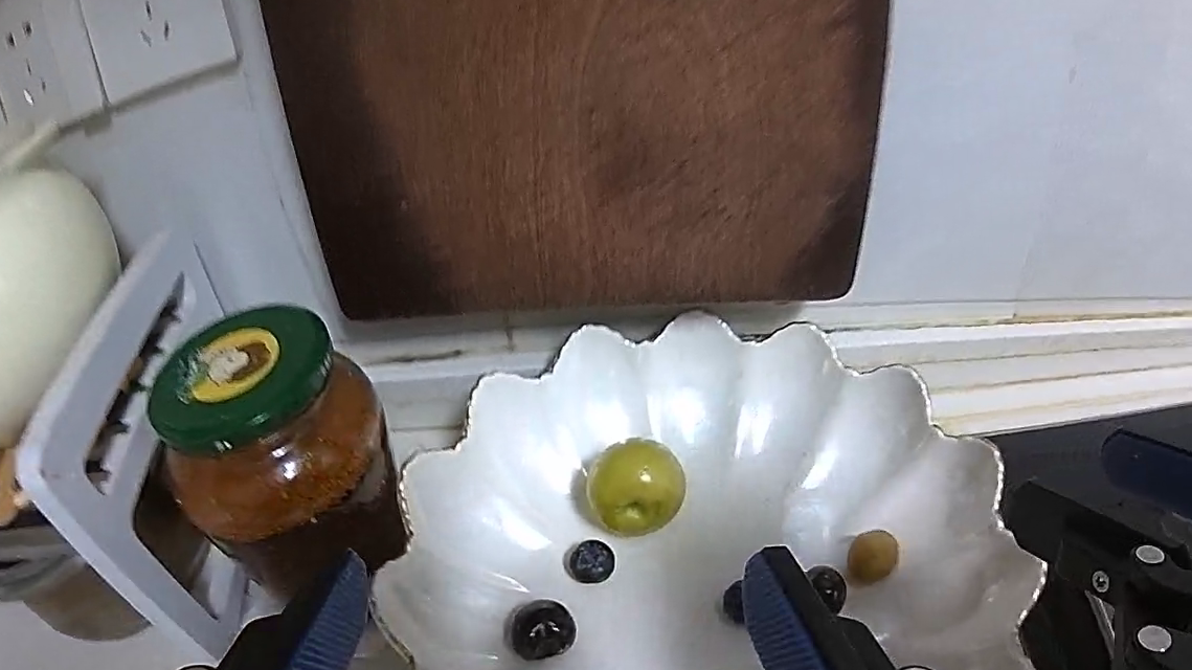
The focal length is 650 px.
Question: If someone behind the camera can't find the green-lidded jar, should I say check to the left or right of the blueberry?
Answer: Left

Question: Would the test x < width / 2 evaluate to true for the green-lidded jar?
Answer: Yes

